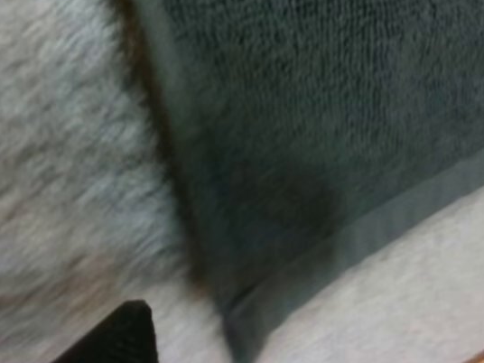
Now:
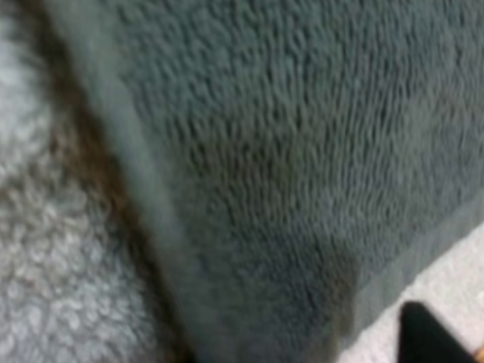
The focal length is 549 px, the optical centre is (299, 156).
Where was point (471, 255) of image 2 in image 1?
out of view
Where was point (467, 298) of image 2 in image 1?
out of view
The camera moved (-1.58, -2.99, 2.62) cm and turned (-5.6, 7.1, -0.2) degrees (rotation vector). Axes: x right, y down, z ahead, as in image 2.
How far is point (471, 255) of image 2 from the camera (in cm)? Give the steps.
Same point in image 1: out of view, so can't triangulate
Estimated depth ~ 19.7 cm
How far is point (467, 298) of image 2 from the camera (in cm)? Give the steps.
Same point in image 1: out of view, so can't triangulate
Estimated depth ~ 21.6 cm
